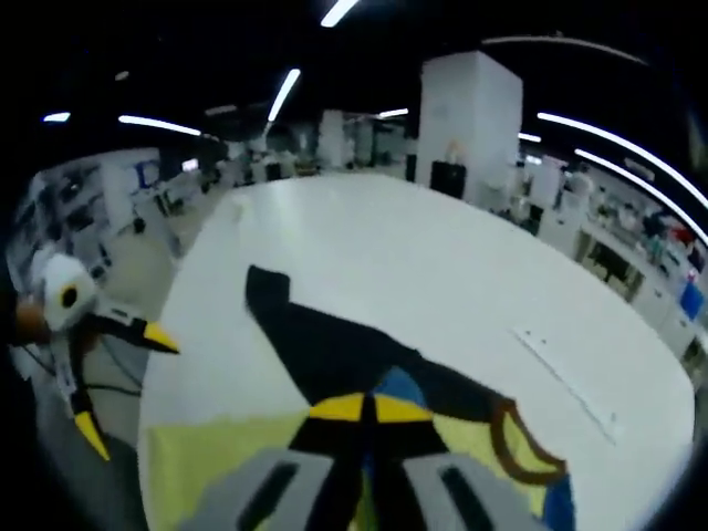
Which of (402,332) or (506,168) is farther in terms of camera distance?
(506,168)

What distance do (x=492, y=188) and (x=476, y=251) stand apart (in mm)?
2329

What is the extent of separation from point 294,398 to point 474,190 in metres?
2.664

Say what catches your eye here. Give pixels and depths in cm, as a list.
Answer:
- dark cloth (332, 355): 28.4 cm

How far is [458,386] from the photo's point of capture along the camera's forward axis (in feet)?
0.807

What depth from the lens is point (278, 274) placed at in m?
0.418

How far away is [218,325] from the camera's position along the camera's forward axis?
31.3cm

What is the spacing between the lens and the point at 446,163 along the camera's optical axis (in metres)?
2.153

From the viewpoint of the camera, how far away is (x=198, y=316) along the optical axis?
12.75 inches

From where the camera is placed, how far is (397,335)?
0.322 m

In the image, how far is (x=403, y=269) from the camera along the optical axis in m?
0.474

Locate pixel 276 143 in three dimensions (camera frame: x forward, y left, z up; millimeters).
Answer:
(4161, 1910, 3112)

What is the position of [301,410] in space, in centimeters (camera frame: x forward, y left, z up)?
(22.1, 6.7, -13.7)

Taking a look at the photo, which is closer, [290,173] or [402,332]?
[402,332]

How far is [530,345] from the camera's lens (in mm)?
299

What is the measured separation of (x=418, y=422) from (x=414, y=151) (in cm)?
330.6

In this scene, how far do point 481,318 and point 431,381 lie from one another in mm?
166
